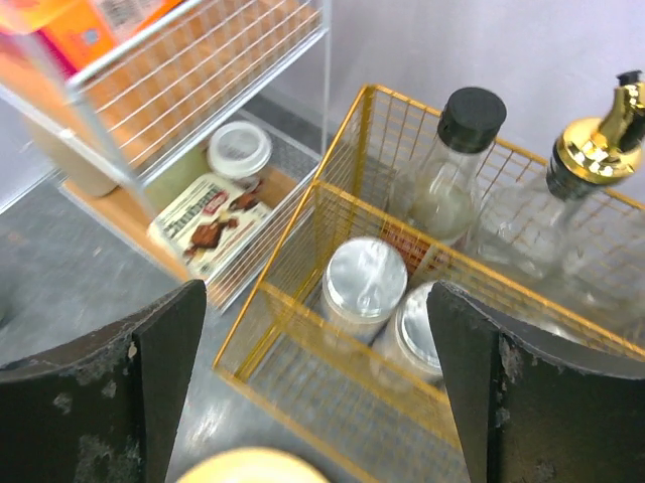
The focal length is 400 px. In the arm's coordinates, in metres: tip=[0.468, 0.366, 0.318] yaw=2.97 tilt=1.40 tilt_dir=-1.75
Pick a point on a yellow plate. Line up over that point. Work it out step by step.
Yellow plate: pixel (245, 465)
Going straight down, the gripper lands at: (316, 402)
Error right in the image ≈ -0.067 m
Error up in the image ≈ -0.057 m
Image right, in the arm's axes = (cos(yaw), sin(yaw)) = (cos(2.97), sin(2.97)) = (-0.985, 0.171)
Image up, in the arm's axes = (-sin(yaw), cos(yaw)) = (-0.171, -0.985)
Move = error right × image right + error up × image up = -0.067 × (-0.985, 0.171) + (-0.057) × (-0.171, -0.985) = (0.076, 0.045) m
Target = tip + move = (0.468, 0.366) + (0.076, 0.045) = (0.544, 0.411) m
Distance to move = √(0.076² + 0.045²) = 0.088 m
Lined up to begin with (within 0.02 m)? 0.088 ≥ 0.02, so no
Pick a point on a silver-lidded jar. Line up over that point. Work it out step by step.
Silver-lidded jar: pixel (366, 274)
Going straight down, the gripper lands at: (316, 402)
Error right in the image ≈ 0.035 m
Error up in the image ≈ 0.056 m
Image right, in the arm's axes = (cos(yaw), sin(yaw)) = (cos(2.97), sin(2.97)) = (-0.985, 0.171)
Image up, in the arm's axes = (-sin(yaw), cos(yaw)) = (-0.171, -0.985)
Move = error right × image right + error up × image up = 0.035 × (-0.985, 0.171) + 0.056 × (-0.171, -0.985) = (-0.044, -0.049) m
Target = tip + move = (0.468, 0.366) + (-0.044, -0.049) = (0.424, 0.317) m
Distance to move = √((-0.044)² + (-0.049)²) = 0.066 m
Lined up to begin with (within 0.02 m)? 0.066 ≥ 0.02, so no
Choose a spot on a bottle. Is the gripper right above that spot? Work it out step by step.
Bottle: pixel (433, 196)
Going straight down, the gripper lands at: (316, 402)
Error right in the image ≈ 0.080 m
Error up in the image ≈ 0.097 m
Image right, in the arm's axes = (cos(yaw), sin(yaw)) = (cos(2.97), sin(2.97)) = (-0.985, 0.171)
Image up, in the arm's axes = (-sin(yaw), cos(yaw)) = (-0.171, -0.985)
Move = error right × image right + error up × image up = 0.080 × (-0.985, 0.171) + 0.097 × (-0.171, -0.985) = (-0.095, -0.082) m
Target = tip + move = (0.468, 0.366) + (-0.095, -0.082) = (0.373, 0.284) m
Distance to move = √((-0.095)² + (-0.082)²) = 0.125 m
Lined up (within 0.02 m)? 0.125 ≥ 0.02, so no
